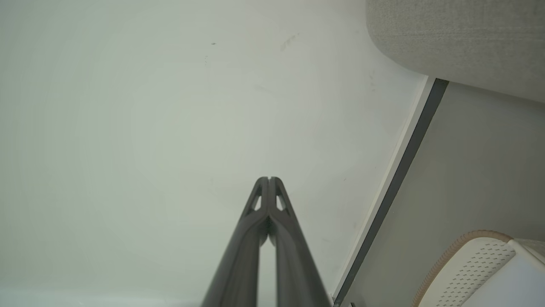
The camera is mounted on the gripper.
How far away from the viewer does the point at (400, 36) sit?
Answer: The camera is 25.8cm from the point at (400, 36).
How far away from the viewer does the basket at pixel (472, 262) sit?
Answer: The camera is 33.3cm from the basket at pixel (472, 262).
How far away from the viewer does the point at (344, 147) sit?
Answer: The camera is 59.3cm from the point at (344, 147).
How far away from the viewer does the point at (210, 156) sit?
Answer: The camera is 58.7cm from the point at (210, 156).
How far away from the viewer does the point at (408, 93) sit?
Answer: The camera is 52.6cm from the point at (408, 93).
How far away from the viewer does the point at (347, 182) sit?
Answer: The camera is 65.3cm from the point at (347, 182).
